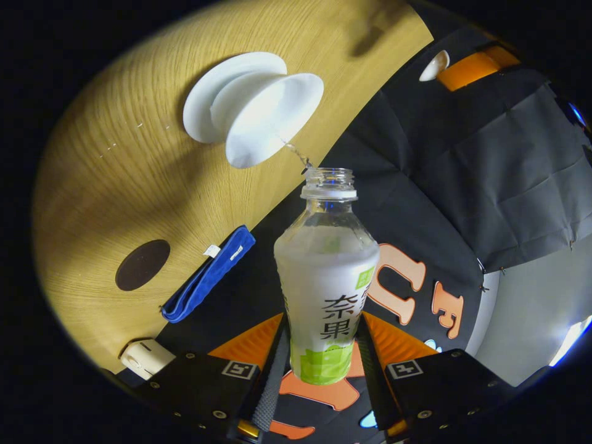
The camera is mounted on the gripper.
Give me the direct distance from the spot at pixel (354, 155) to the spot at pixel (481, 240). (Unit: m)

0.934m

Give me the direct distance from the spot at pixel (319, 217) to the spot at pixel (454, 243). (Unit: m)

1.008m

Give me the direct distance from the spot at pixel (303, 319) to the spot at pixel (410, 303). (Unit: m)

0.681m

